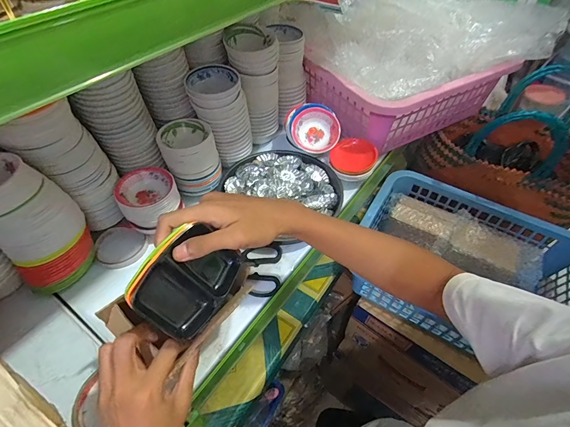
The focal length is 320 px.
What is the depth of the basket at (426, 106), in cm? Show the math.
Opposite edges: (303, 59), (520, 66)
Actual size ~ 47.3 cm
Size in pixels = sqrt((520 - 303)**2 + (66 - 59)**2) = 217 px
Distance from the camera = focal length * actual size / size in pixels = 320 * 47.3 / 217 = 69.8 cm
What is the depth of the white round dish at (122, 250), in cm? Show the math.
Opposite edges: (95, 244), (148, 244)
Actual size ~ 8.7 cm
Size in pixels = 148 - 95 = 53 px
Distance from the camera = focal length * actual size / size in pixels = 320 * 8.7 / 53 = 52.5 cm
